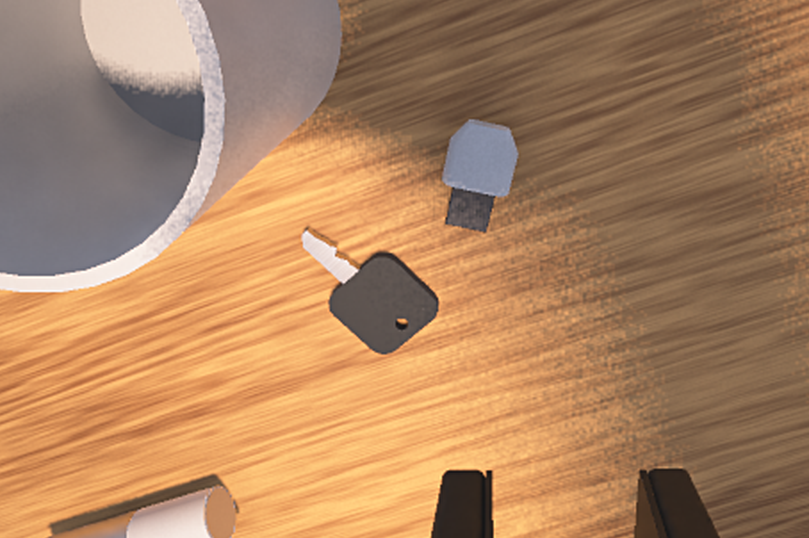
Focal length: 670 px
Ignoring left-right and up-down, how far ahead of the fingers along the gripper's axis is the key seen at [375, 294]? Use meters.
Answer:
Roughly 0.102 m
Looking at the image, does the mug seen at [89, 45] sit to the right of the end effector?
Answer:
No
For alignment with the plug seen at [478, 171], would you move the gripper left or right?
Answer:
Left
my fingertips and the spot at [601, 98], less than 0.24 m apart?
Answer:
Yes
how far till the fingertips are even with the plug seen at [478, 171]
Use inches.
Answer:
Roughly 3.8 in
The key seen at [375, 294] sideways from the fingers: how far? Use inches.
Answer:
Left 1.7 in
